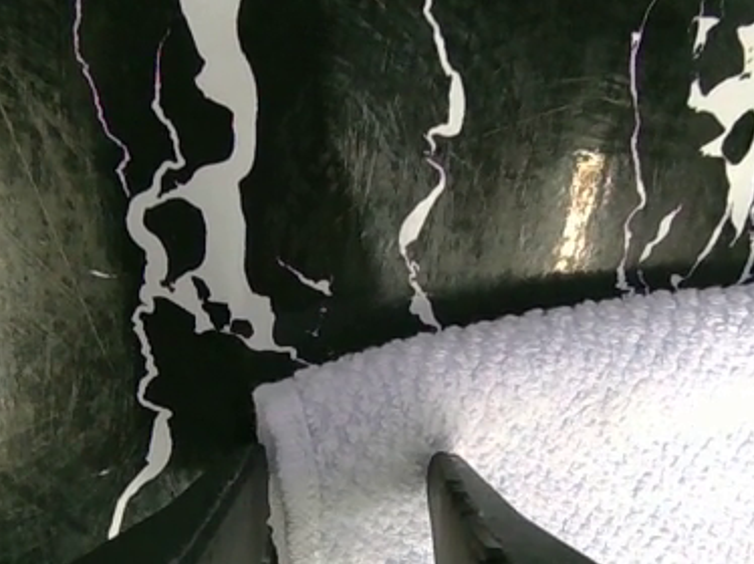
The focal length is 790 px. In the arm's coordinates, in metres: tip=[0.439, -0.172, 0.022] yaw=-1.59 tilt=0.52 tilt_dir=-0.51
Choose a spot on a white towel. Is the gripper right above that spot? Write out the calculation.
White towel: pixel (750, 448)
Spot straight below the gripper: (346, 468)
Offset right in the image ≈ 0.091 m
Offset up in the image ≈ -0.006 m, ignoring height (the point only appears above the landing spot because of the viewpoint)
Image right, in the arm's axes = (cos(yaw), sin(yaw)) = (cos(-1.59), sin(-1.59)) = (-0.019, -1.000)
Image up, in the arm's axes = (-sin(yaw), cos(yaw)) = (1.000, -0.019)
Move = offset right · image right + offset up · image up = 0.091 · (-0.019, -1.000) + (-0.006) · (1.000, -0.019) = (-0.008, -0.091) m
New position = tip + move = (0.439, -0.172) + (-0.008, -0.091) = (0.431, -0.263) m
Distance to move = √((-0.008)² + (-0.091)²) = 0.091 m
Lined up (within 0.02 m)? 0.091 ≥ 0.02, so no
